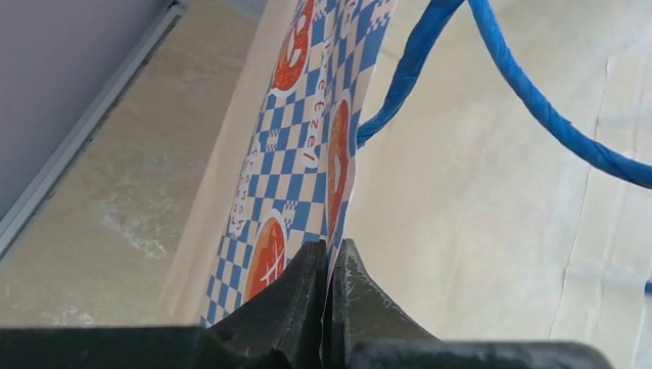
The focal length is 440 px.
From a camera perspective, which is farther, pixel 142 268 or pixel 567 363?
pixel 142 268

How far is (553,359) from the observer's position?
0.031m

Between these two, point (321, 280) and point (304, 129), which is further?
point (304, 129)

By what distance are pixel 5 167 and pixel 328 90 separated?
1.365 ft

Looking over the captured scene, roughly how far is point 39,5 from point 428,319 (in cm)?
39.8

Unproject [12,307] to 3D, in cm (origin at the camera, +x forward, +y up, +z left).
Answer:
(41.5, -11.1, 28.3)

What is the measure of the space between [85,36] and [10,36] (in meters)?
0.101

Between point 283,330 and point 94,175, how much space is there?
1.516 feet

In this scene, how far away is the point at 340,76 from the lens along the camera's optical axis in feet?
0.459

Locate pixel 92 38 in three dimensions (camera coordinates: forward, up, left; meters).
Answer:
(0.474, 0.155, 0.246)

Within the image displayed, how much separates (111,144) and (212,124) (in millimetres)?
109

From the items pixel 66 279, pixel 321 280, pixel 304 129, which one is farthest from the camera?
pixel 66 279

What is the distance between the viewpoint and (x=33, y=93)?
425 millimetres

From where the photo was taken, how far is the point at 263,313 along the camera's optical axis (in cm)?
8.5

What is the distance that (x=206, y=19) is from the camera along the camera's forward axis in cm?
57.5

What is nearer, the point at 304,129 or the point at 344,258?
the point at 344,258

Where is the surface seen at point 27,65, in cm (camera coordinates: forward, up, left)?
(40.0, 10.5, 26.4)

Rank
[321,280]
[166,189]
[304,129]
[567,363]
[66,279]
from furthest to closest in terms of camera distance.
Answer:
[166,189], [66,279], [304,129], [321,280], [567,363]

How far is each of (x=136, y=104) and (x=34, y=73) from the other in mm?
111

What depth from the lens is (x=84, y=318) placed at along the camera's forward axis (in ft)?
1.403

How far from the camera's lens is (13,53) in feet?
1.235

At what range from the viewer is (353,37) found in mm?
136

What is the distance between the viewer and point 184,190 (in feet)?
1.618
